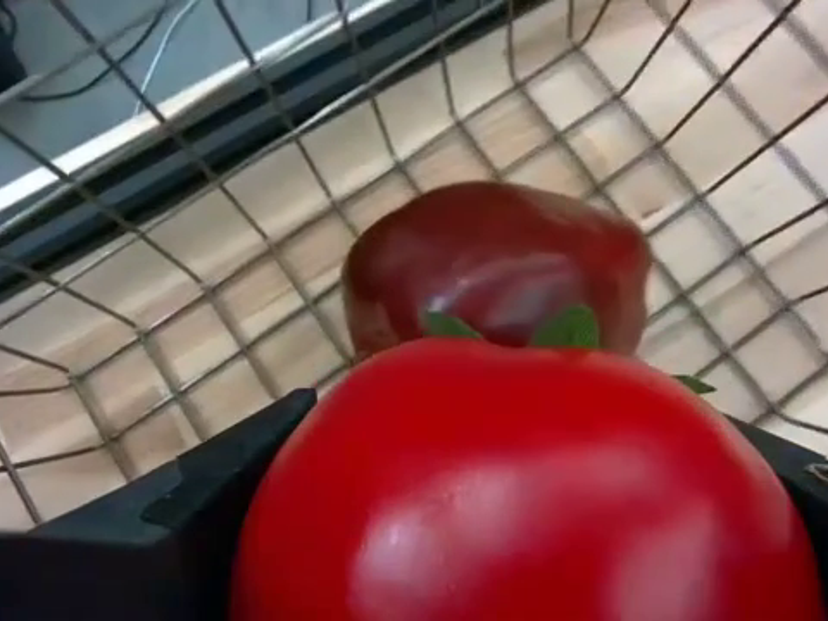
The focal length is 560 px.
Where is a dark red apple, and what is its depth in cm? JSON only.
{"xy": [494, 257], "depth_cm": 13.3}
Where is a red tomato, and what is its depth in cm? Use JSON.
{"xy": [513, 492], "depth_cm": 5.6}
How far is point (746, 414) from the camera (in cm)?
19.8
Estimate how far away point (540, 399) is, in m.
0.06
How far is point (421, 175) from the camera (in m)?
0.21
